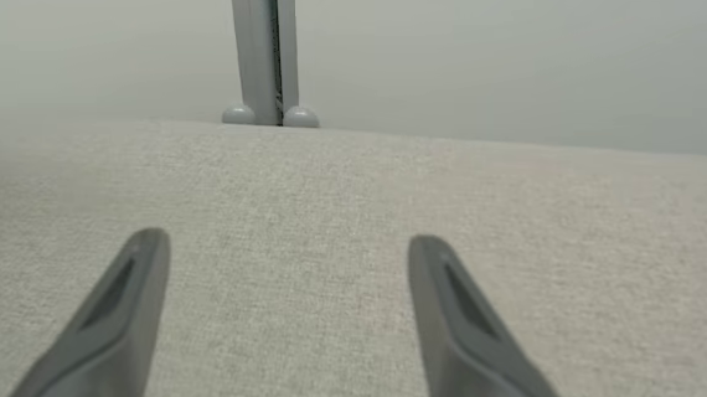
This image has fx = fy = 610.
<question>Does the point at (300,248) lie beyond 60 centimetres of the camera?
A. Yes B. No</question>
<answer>B</answer>
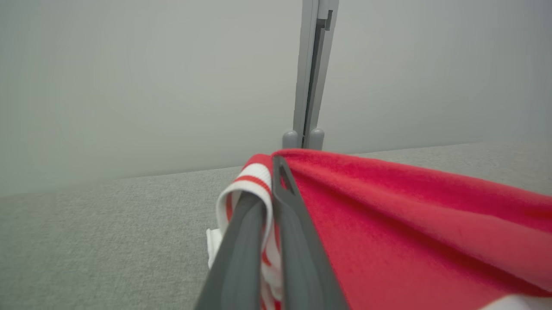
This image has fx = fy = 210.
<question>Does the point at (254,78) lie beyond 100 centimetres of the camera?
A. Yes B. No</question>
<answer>B</answer>
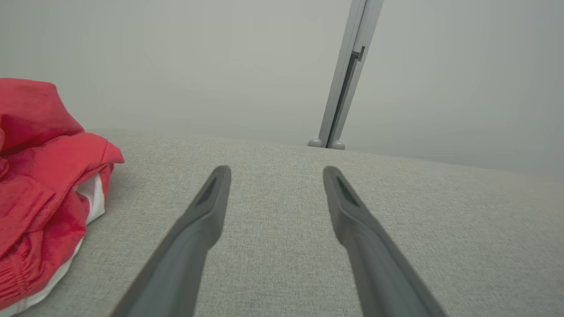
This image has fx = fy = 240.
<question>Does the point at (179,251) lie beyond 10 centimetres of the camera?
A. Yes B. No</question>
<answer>B</answer>
